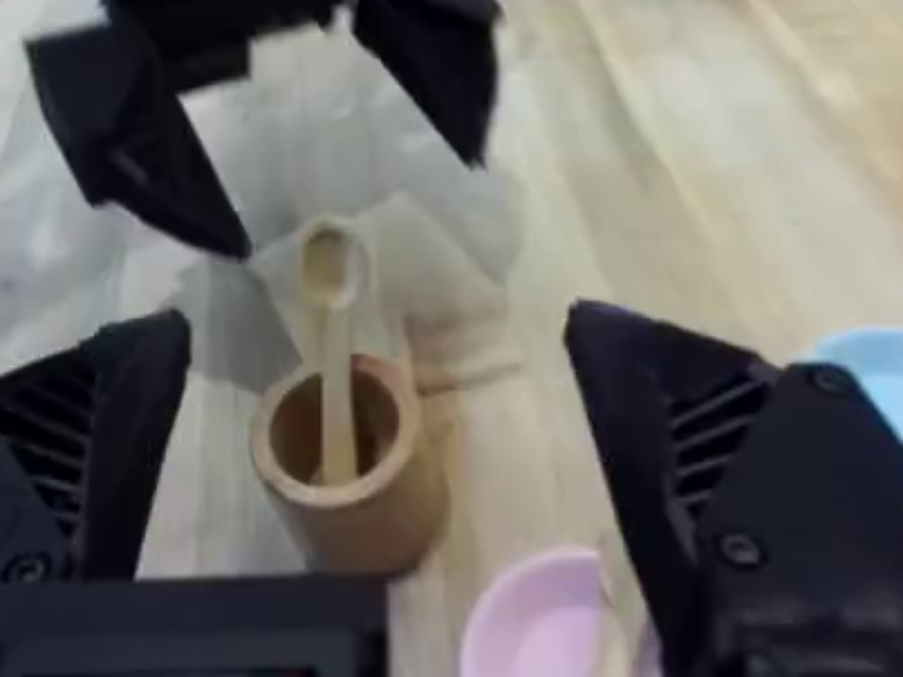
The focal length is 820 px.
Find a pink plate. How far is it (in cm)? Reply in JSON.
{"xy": [545, 622], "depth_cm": 26.8}
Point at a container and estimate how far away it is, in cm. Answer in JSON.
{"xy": [368, 518], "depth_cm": 26.1}
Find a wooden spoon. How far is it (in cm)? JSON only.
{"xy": [334, 332], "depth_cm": 28.2}
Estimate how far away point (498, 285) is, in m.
0.371
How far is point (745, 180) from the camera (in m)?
0.388
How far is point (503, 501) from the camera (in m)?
0.302
